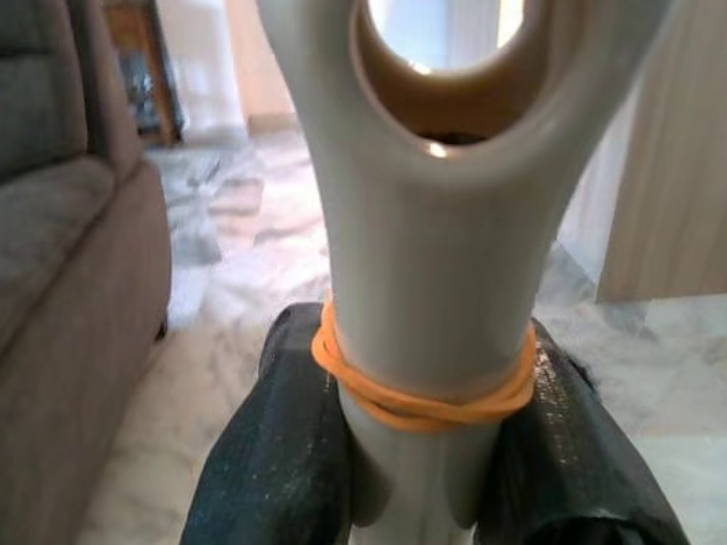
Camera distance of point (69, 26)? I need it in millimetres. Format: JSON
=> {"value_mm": 1020}
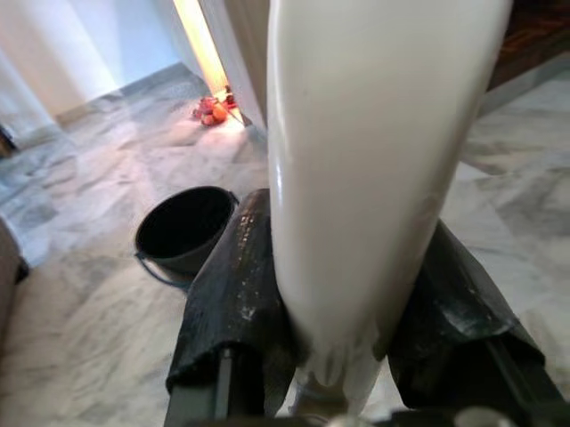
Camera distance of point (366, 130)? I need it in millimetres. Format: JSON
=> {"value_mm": 64}
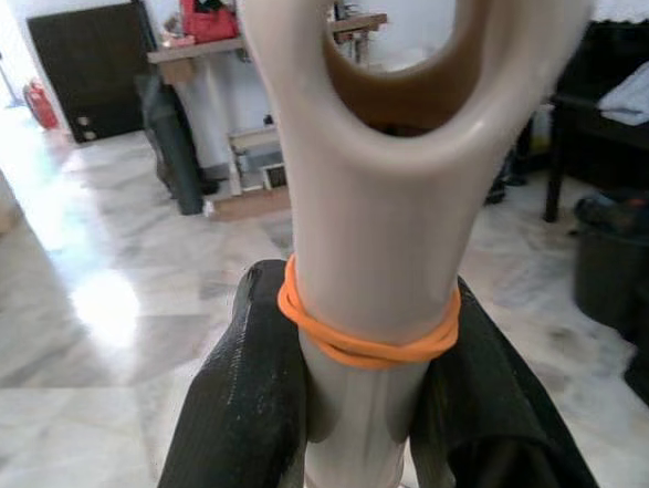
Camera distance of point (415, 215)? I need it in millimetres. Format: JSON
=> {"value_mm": 64}
